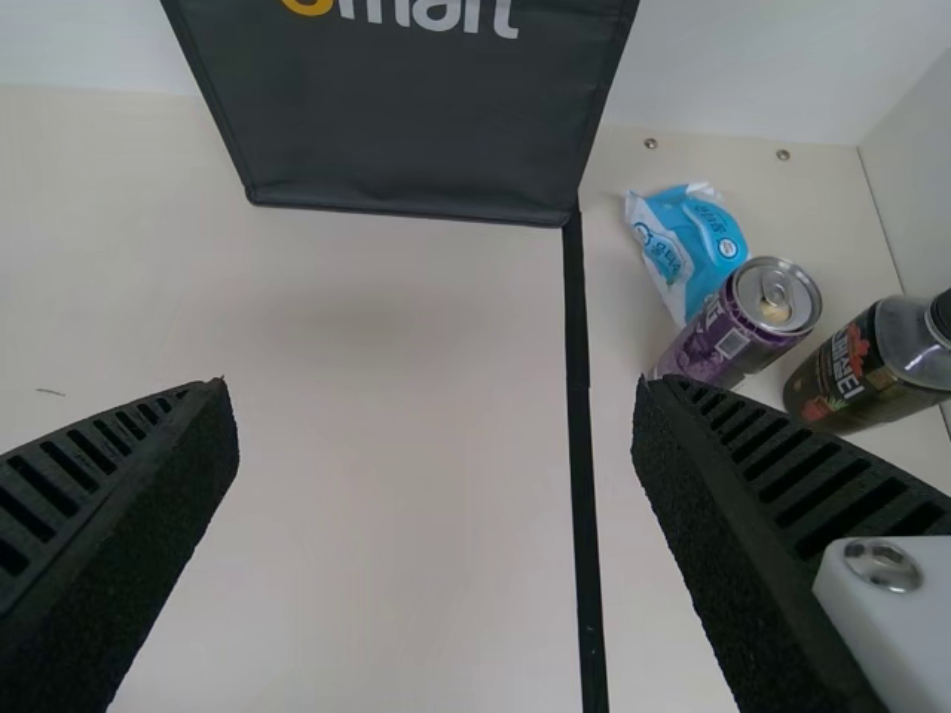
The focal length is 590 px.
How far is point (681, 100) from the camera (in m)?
0.567
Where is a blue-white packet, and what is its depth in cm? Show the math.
Position in the image: (691, 241)
Opposite edges: (646, 263), (733, 218)
Apparent span = sqrt((733 - 646)**2 + (263 - 218)**2) = 98 px
Physical span ~ 7.9 cm
Depth = focal length * physical span / apparent span = 590 * 7.9 / 98 = 47.6 cm
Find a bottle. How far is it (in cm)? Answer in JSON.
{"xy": [883, 367], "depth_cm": 37.0}
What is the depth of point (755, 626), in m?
0.068
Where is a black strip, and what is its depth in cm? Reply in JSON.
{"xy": [575, 308], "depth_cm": 49.9}
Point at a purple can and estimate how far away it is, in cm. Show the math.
Position in the image: (764, 311)
Opposite edges: (706, 303), (769, 363)
Apparent span = sqrt((769 - 706)**2 + (363 - 303)**2) = 87 px
Physical span ~ 5.2 cm
Depth = focal length * physical span / apparent span = 590 * 5.2 / 87 = 35.3 cm
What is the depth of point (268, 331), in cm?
46.8
